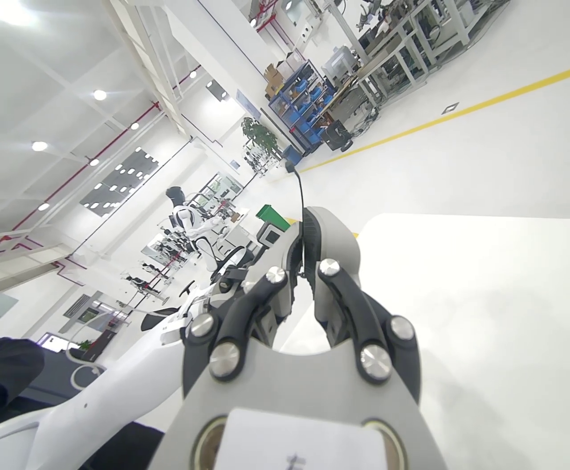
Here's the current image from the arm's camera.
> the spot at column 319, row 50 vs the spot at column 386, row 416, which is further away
spot at column 319, row 50
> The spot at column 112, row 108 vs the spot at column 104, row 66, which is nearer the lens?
spot at column 104, row 66
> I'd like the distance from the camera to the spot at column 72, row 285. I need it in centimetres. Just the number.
510
